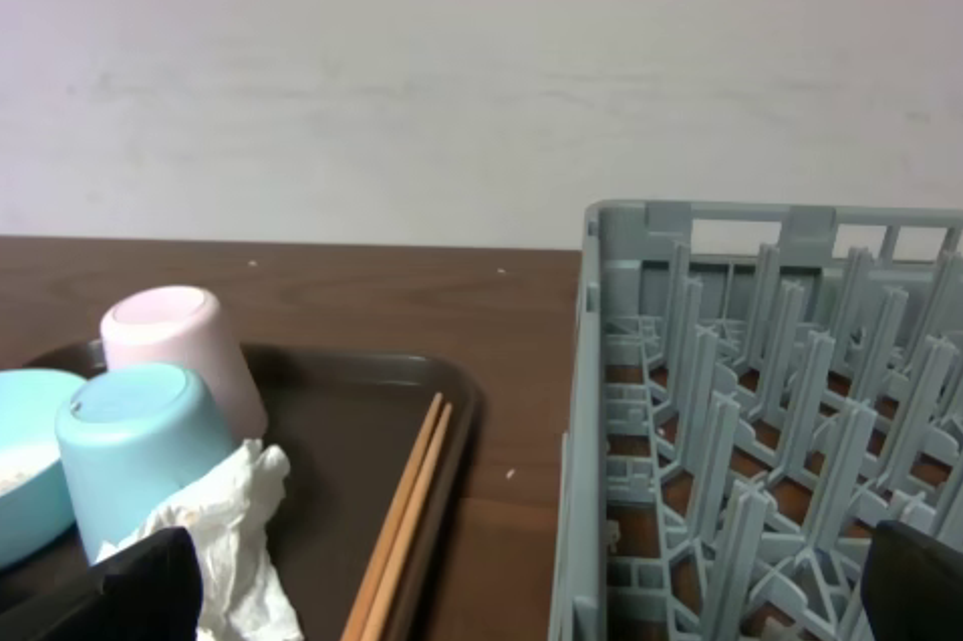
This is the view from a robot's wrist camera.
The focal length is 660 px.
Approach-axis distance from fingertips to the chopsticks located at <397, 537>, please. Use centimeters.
~16 centimeters
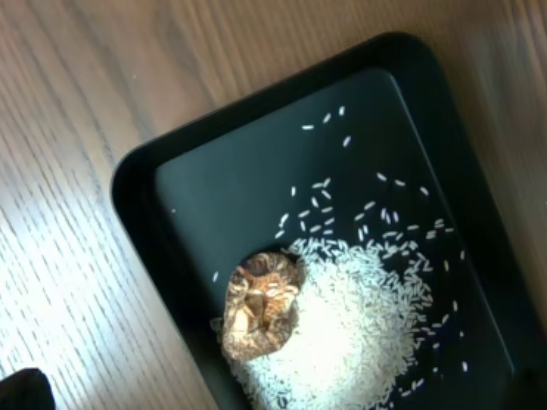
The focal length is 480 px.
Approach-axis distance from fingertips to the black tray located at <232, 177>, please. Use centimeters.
~20 centimeters
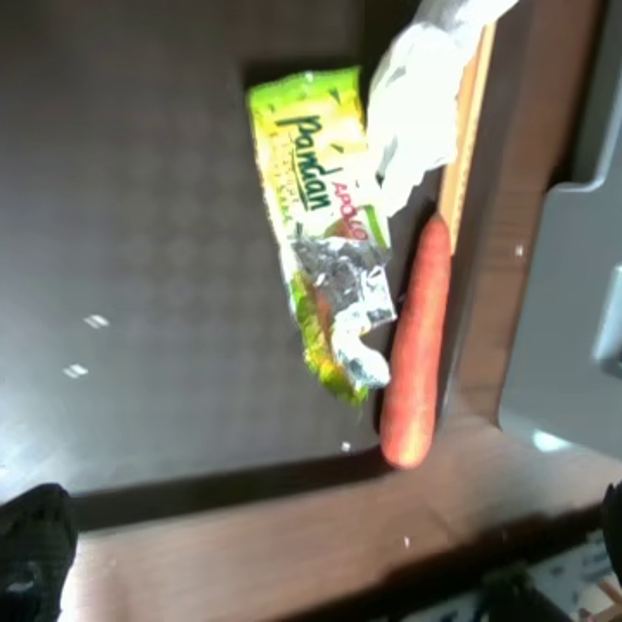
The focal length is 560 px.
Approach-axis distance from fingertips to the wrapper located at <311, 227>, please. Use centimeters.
~17 centimeters
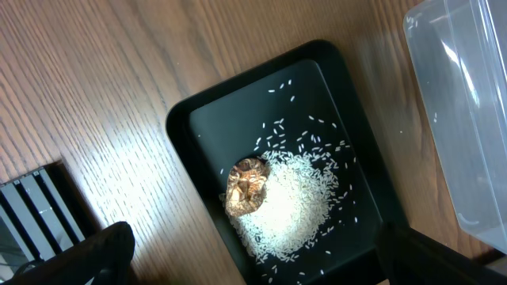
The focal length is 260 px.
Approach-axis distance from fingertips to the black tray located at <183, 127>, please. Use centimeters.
~19 centimeters
